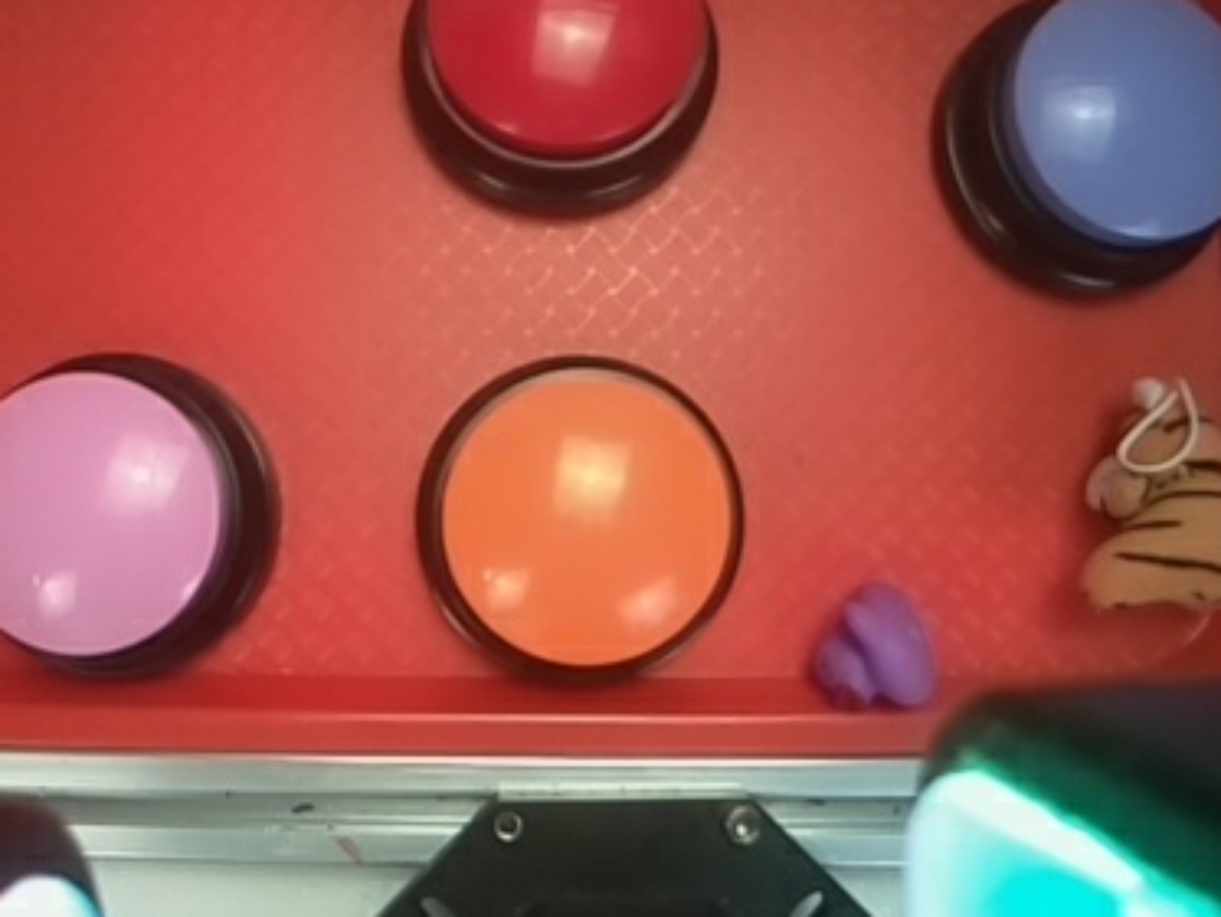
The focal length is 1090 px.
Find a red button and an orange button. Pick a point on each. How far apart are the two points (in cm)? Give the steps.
Red button: at (561, 27), depth: about 26.9 cm
Orange button: at (584, 512), depth: about 25.9 cm
Gap in the image plane: about 12.1 cm
Depth gap = 26.9 - 25.9 = 1.0 cm
Total distance = sqrt(gap in the image plane^2 + depth gap^2) = sqrt(12.1^2 + 1.0^2) = 12.1 cm
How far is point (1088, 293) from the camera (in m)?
0.29
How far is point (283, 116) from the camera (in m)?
0.30
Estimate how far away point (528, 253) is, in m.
0.30
